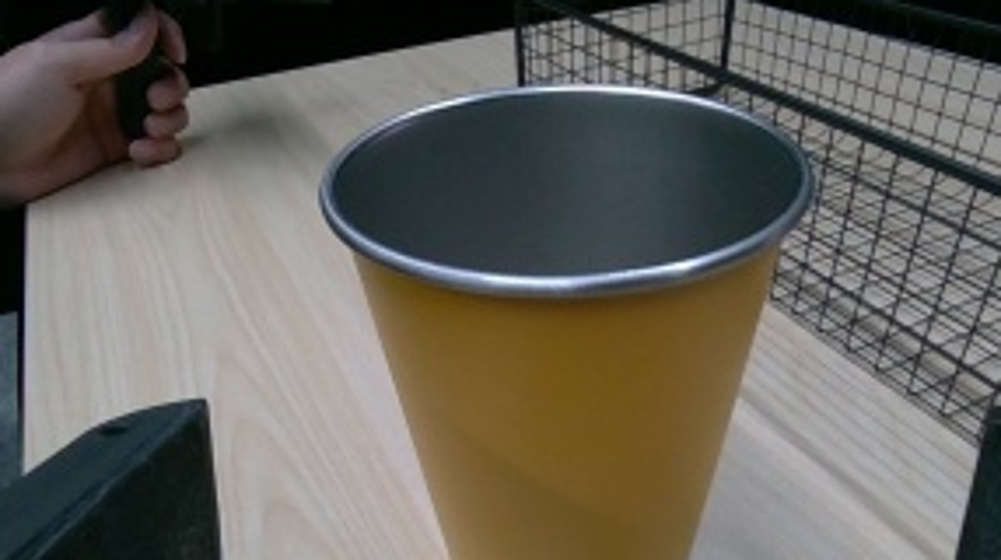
What's the distance from my viewpoint to the cup at (568, 369), in m? Answer: 0.117
how long is the cup at (568, 369)
Use m. Answer: 0.107
0.12 m of clearance, enough for the cup at (568, 369)? Write 1 for yes and 0 for no. Answer: 1
